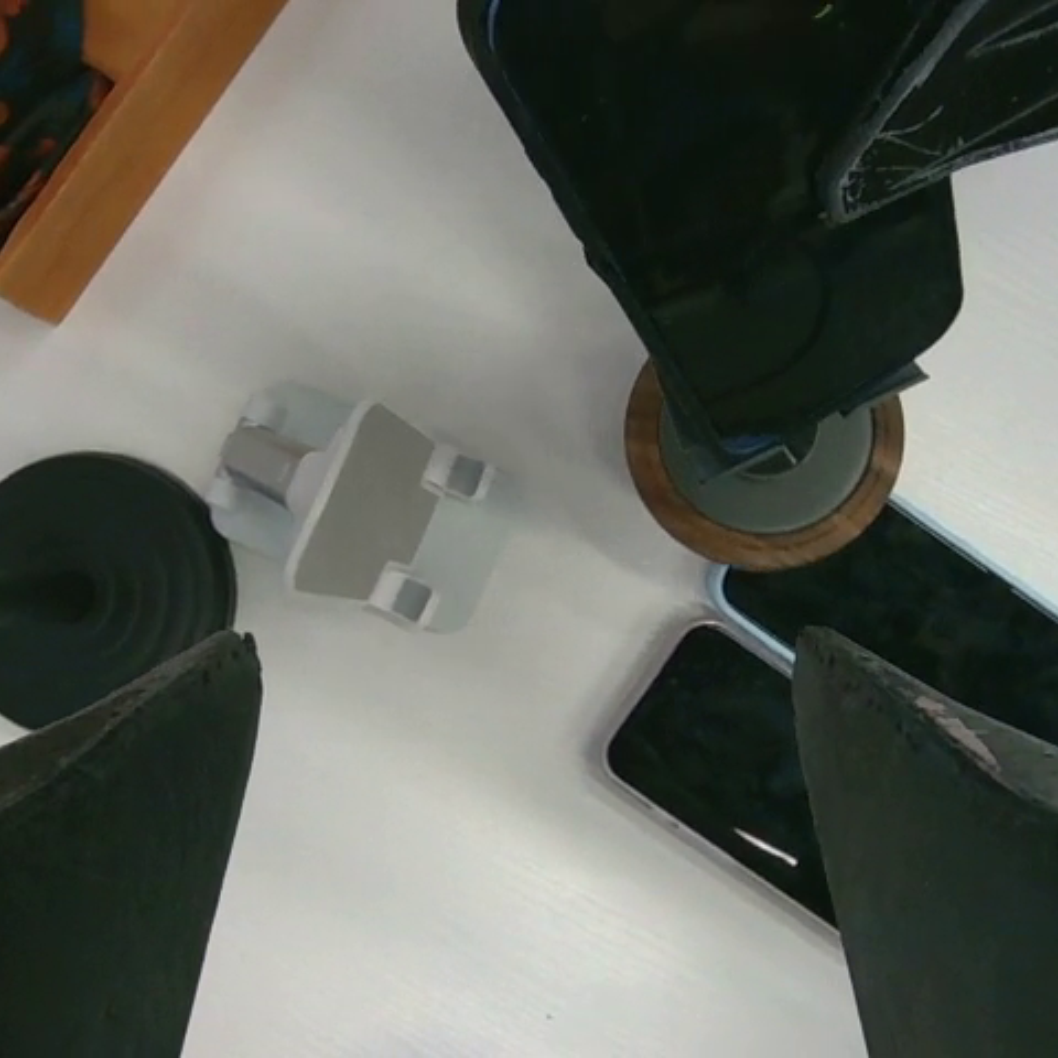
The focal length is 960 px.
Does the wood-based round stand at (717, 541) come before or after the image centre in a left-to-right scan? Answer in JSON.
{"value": "after"}
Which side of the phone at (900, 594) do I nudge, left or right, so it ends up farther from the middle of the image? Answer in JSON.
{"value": "left"}
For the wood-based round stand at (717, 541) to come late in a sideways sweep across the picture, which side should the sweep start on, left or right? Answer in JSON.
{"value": "left"}
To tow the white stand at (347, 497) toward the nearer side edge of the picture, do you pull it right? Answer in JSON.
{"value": "no"}
